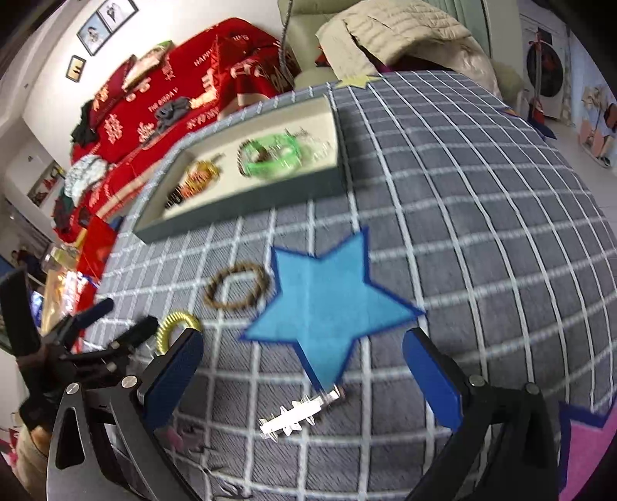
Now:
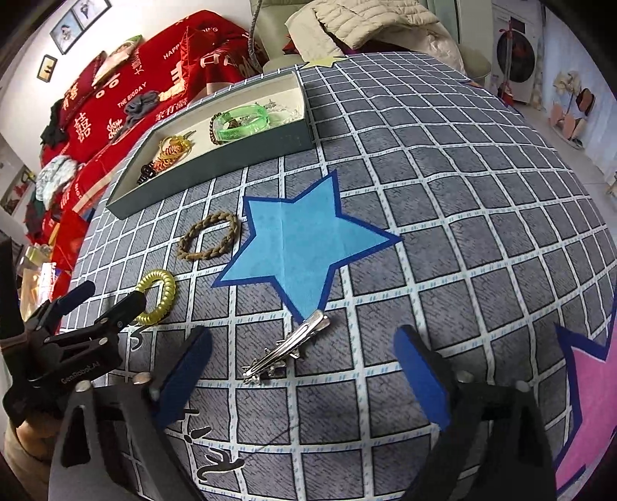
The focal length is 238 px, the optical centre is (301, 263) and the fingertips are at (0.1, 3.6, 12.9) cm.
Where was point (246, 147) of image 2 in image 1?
[275, 191]
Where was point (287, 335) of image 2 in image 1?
[305, 398]
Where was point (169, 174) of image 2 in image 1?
[195, 210]
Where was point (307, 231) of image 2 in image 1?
[333, 296]
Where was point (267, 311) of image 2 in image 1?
[287, 374]
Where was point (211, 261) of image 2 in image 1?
[237, 314]
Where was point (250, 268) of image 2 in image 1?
[274, 327]
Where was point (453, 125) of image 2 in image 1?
[491, 168]
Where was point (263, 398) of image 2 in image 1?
[278, 450]
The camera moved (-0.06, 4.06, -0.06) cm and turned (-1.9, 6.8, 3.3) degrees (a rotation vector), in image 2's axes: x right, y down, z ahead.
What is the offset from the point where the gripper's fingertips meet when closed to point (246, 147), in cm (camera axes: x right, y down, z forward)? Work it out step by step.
Match in image 1: (275, 191)
Lens distortion: too large to triangulate
Depth by eye ≈ 20.8 cm
Right of the camera ≈ -5.4 cm
Down from the camera ≈ -11.3 cm
From the fingertips = (right, down, depth) − fingertips = (-5.4, -11.3, 20.8) − (0.1, 3.6, 12.9) = (-5.5, -14.9, 7.9) cm
Would closing now pinch that exact spot? no
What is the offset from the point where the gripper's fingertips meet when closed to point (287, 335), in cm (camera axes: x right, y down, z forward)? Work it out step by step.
Match in image 1: (305, 398)
Lens distortion: too large to triangulate
Depth by eye ≈ 13.5 cm
Right of the camera = (x − centre x) × depth ÷ focal length = (287 − 301) × 13.5 ÷ 238 = -0.8 cm
Down from the camera = (y − centre y) × depth ÷ focal length = (335 − 263) × 13.5 ÷ 238 = 4.1 cm
From the fingertips = (right, down, depth) − fingertips = (-0.8, 4.1, 13.5) − (0.1, 3.6, 12.9) = (-0.9, 0.5, 0.6) cm
Would closing now pinch that exact spot? yes
